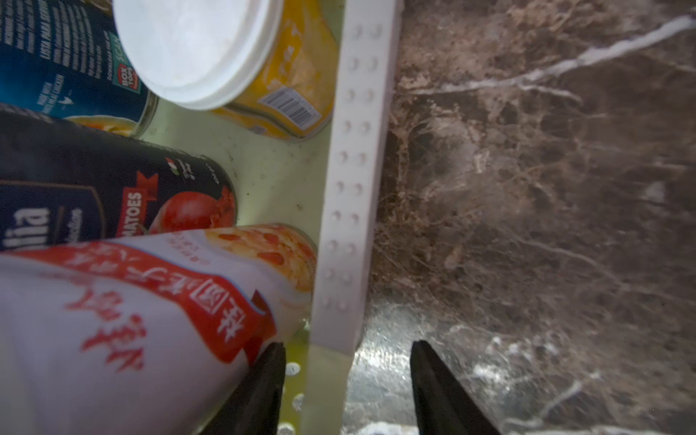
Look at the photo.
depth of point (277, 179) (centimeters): 15.2
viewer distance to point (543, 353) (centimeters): 11.7
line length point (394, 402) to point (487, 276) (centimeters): 8.5
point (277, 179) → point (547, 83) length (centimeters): 14.6
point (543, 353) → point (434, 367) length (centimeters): 8.0
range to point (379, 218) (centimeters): 13.9
